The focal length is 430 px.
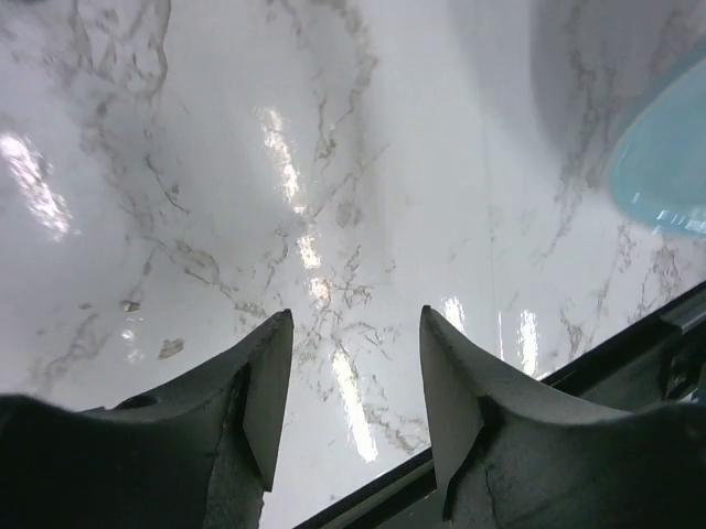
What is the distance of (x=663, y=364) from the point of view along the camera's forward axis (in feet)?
1.239

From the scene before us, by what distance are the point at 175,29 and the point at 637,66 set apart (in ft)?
0.796

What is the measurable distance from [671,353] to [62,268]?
44.7 centimetres

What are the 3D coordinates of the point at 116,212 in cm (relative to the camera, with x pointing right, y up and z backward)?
(-8.5, 1.9, -15.0)

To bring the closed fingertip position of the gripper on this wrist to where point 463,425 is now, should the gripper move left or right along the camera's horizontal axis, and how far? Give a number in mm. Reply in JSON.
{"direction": "right", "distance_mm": 22}

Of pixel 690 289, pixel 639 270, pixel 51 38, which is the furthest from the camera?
pixel 690 289

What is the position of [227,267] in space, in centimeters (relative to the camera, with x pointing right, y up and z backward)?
(-5.3, 0.0, -17.5)

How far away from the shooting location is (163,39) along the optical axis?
13.9 centimetres

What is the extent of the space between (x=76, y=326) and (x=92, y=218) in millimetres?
41

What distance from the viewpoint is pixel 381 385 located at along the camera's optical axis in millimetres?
237

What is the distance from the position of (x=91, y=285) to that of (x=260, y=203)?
0.068 m

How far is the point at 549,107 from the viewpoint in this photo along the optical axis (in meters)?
0.223

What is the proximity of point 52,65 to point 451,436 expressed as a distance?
0.154m

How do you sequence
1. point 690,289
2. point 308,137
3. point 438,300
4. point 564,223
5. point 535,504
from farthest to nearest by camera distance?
1. point 690,289
2. point 564,223
3. point 438,300
4. point 308,137
5. point 535,504

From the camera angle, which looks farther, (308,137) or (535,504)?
(308,137)

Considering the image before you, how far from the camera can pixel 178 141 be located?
0.497 ft

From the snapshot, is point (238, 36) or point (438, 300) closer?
point (238, 36)

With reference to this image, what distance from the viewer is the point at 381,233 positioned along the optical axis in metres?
0.203

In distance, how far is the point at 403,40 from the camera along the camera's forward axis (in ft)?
0.576

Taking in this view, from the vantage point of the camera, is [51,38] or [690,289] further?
[690,289]

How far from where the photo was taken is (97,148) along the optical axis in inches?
5.56

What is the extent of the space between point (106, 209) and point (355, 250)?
10.1cm

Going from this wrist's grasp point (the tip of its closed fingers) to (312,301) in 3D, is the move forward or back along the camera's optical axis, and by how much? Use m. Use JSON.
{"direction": "forward", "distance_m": 0.050}

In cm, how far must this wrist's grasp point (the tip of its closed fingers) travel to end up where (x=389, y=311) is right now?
7.4

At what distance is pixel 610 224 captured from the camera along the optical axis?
0.281 metres

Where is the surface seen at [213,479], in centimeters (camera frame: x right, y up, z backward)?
(-2.3, -3.4, -6.8)

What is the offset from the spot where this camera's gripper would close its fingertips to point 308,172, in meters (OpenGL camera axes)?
(-0.019, 0.057, -0.027)
